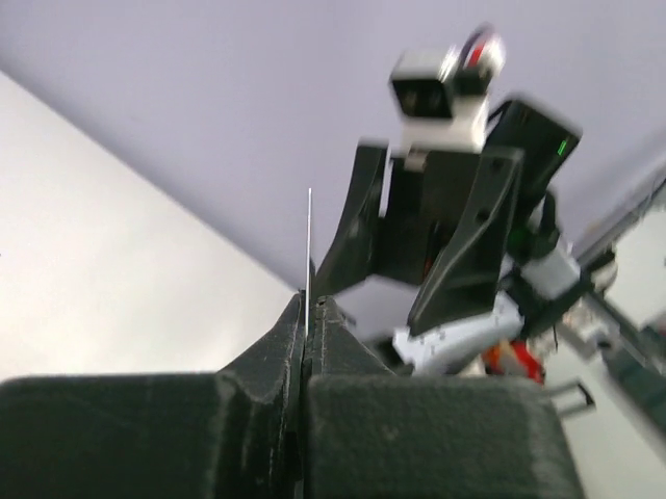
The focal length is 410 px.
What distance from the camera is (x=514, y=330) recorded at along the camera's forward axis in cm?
53.6

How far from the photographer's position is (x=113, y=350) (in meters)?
0.43

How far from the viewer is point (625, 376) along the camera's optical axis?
91.52 inches

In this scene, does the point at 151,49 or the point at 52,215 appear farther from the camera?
the point at 151,49

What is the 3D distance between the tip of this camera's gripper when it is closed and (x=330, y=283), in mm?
107

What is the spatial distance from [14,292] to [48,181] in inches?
8.81

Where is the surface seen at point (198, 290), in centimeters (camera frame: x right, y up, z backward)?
(-20.3, -5.3, -60.0)

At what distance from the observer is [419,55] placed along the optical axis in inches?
10.78

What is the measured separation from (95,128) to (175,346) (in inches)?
19.47

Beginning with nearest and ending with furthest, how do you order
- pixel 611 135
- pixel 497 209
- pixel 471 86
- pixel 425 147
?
pixel 497 209
pixel 471 86
pixel 425 147
pixel 611 135

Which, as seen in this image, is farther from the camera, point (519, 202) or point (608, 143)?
point (608, 143)

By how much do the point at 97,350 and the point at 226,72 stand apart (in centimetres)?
49.9

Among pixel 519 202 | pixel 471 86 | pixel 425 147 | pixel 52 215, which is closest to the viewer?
pixel 471 86

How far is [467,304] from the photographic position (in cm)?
25.4

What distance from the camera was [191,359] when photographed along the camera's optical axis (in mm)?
491

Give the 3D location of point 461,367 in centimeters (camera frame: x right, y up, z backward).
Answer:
(16.5, -14.9, -53.3)

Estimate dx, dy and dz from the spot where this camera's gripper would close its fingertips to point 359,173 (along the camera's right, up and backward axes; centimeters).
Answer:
(2.3, 7.6, -13.9)

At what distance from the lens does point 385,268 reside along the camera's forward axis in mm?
312

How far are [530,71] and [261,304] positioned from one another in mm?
580

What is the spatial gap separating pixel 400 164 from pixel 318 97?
1.477 feet

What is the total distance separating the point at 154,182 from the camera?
772mm

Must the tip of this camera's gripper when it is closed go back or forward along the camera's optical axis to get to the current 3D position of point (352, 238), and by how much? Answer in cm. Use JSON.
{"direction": "forward", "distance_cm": 12.1}

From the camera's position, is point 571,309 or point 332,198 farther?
point 332,198

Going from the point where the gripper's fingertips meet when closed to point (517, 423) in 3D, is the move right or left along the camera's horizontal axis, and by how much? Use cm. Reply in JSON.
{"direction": "right", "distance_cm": 2.0}

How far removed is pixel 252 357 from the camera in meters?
0.09

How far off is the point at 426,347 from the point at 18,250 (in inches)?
19.03

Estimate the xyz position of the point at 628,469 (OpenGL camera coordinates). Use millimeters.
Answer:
(1484, -1092, -2047)
